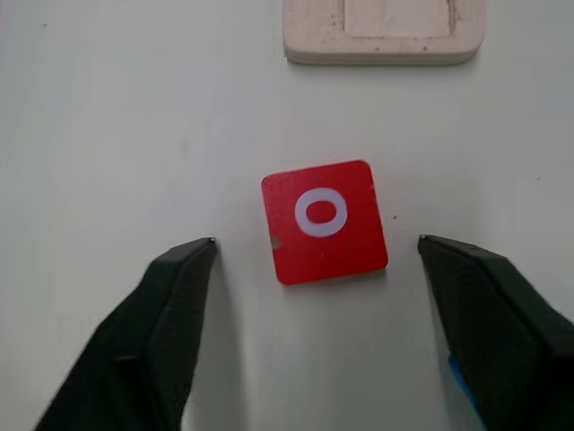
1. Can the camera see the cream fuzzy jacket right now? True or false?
false
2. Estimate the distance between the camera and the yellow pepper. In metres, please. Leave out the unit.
not found
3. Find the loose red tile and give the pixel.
[323, 220]
